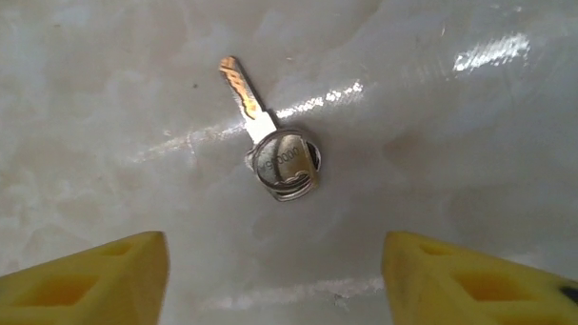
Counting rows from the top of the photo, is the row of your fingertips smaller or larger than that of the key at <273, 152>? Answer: Larger.
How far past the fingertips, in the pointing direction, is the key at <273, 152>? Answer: 3.9 centimetres.
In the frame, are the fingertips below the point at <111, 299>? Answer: No.
